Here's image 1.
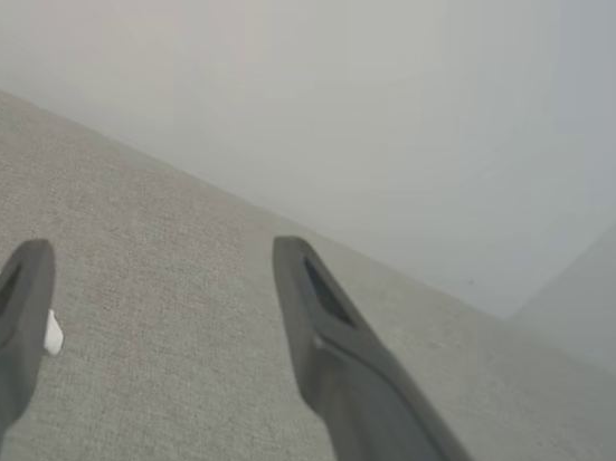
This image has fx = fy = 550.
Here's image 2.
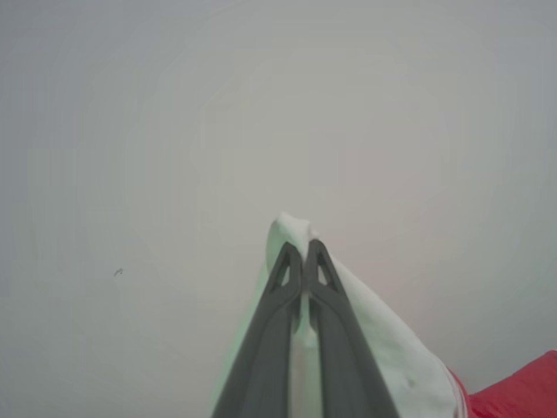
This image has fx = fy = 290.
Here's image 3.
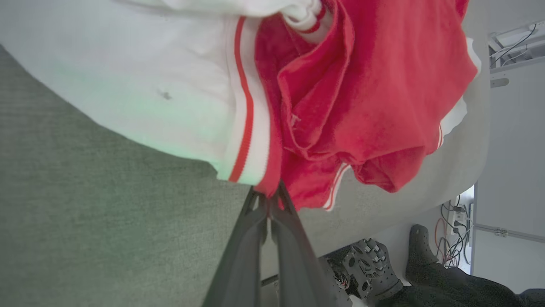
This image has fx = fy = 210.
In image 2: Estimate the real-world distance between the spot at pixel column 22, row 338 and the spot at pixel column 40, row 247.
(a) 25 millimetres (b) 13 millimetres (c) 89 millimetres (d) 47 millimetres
c
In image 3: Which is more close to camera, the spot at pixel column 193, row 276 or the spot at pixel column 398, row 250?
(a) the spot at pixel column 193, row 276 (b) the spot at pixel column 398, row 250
a
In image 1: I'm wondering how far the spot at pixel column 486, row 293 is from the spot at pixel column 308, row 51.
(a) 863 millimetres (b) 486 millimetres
b
